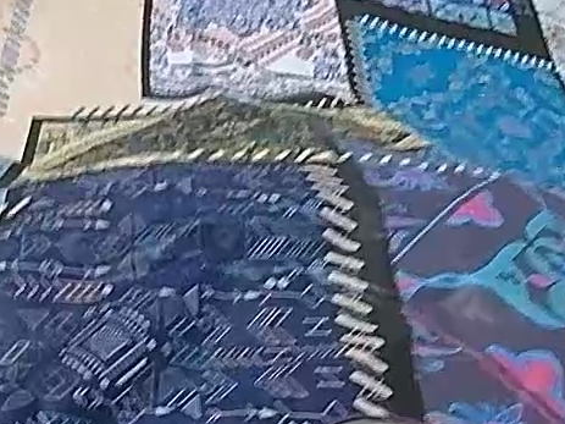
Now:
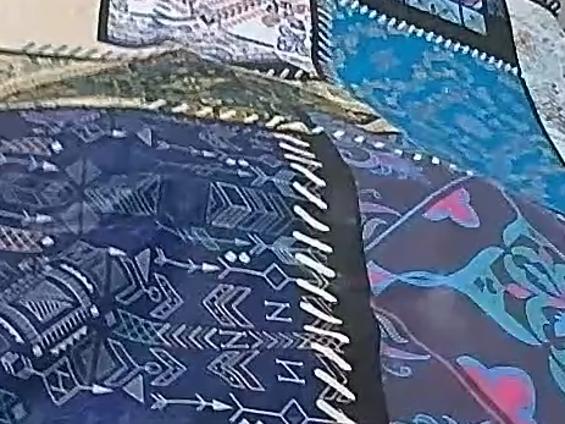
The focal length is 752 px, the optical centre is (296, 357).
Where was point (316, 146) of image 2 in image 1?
[343, 171]
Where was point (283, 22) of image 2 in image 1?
[317, 53]
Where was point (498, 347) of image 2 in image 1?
[524, 334]
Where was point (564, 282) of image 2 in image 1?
out of view
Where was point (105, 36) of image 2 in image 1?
[149, 91]
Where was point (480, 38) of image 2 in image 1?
[511, 39]
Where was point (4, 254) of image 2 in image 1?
[70, 306]
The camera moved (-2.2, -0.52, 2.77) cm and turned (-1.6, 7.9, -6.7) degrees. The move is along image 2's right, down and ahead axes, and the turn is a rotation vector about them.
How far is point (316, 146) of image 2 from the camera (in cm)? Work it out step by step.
Same point in image 1: (343, 171)
Lens distortion: too large to triangulate
Depth by eye ≈ 29.3 cm
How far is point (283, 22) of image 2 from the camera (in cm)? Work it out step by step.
Same point in image 1: (317, 53)
Lens distortion: too large to triangulate
Depth by eye ≈ 54.6 cm
